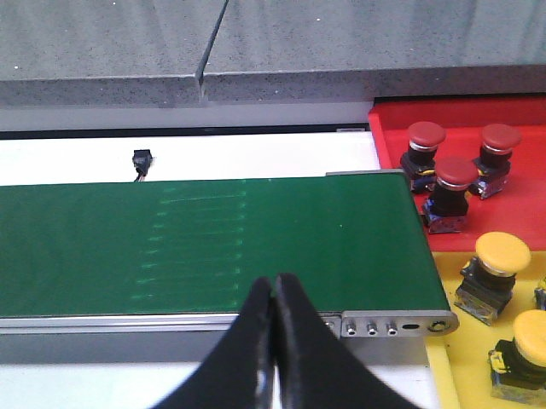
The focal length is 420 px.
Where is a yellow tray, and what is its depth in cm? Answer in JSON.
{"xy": [457, 355], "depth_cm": 34.0}
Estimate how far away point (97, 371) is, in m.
0.35
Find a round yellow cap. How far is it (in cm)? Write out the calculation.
Position in the image: (530, 324)
Edges: (529, 310), (529, 361)
Size in pixels = 361 - 310 = 51 px
Physical size ≈ 3.3 cm
Depth = focal length · physical size / size in pixels = 420 · 3.3 / 51 = 27.2 cm
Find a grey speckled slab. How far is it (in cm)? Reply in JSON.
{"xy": [281, 50], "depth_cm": 55.7}
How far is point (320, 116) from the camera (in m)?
0.57
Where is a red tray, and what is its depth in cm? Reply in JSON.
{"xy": [516, 210], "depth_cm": 44.8}
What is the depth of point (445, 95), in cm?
54.0
